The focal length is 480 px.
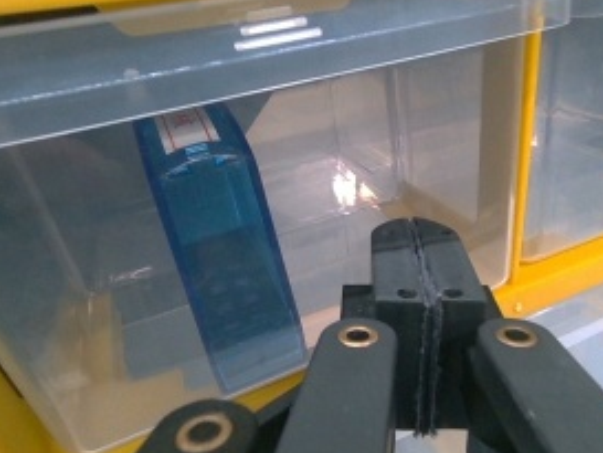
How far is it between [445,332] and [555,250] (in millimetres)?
82

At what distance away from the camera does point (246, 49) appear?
6.7 cm

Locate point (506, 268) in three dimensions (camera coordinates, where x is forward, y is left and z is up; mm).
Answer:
(119, -54, -11)

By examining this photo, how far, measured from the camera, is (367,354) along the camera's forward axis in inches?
2.54

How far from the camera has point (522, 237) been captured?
127mm

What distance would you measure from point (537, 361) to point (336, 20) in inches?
2.25

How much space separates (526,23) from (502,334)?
6.0 cm

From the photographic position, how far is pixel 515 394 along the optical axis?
0.056 meters

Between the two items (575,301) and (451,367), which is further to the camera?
(575,301)

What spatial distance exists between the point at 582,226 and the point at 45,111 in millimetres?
142

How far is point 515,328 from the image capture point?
0.070 metres

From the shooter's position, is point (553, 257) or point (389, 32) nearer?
point (389, 32)

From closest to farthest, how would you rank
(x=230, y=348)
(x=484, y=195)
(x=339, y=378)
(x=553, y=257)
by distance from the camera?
1. (x=339, y=378)
2. (x=230, y=348)
3. (x=484, y=195)
4. (x=553, y=257)

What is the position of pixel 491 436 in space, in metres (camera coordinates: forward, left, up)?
(0.066, -0.027, -0.030)

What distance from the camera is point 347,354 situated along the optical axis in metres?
0.065

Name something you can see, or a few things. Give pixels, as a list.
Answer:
- clear drawer (224,222)

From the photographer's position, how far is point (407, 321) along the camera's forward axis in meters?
0.077

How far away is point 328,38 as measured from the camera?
70mm
